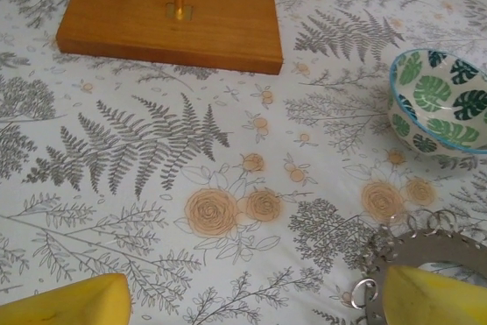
Which direction, left or right, aligns the end effector with the floral-printed table cover near [236, 191]? Answer in JSON.
Answer:
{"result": "left"}
How much more forward travel do the fingers need to be level with the floral-printed table cover near [236, 191], in cm? Answer in JSON.
Answer:
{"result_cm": 17}
